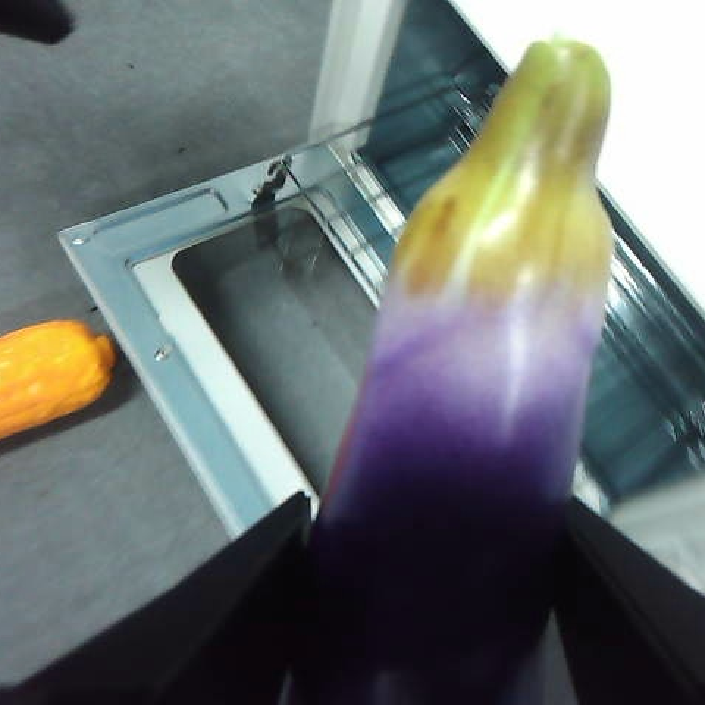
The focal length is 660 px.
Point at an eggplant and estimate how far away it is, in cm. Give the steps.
Position in the image: (486, 369)
Edges: (369, 360), (585, 399)
Apparent size = √((585 − 369)² + (399 − 360)²) = 219 px
Actual size ≈ 3.3 cm
Distance = focal length × actual size ÷ apparent size = 660 × 3.3 ÷ 219 = 9.9 cm
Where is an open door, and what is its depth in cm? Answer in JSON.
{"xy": [223, 369], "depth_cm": 37.6}
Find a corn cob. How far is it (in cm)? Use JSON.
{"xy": [24, 385], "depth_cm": 31.5}
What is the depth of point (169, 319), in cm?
37.9
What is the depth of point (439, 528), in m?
0.09
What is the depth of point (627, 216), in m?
0.24
